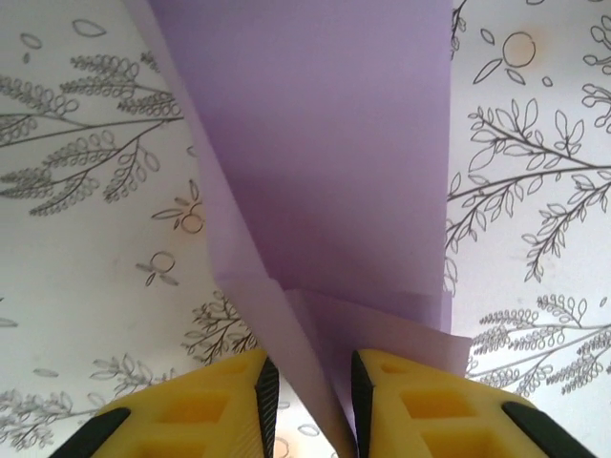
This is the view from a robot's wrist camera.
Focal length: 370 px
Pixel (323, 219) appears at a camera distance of 99 mm.
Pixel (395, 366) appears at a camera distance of 78 mm.
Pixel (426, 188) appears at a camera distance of 100 mm.
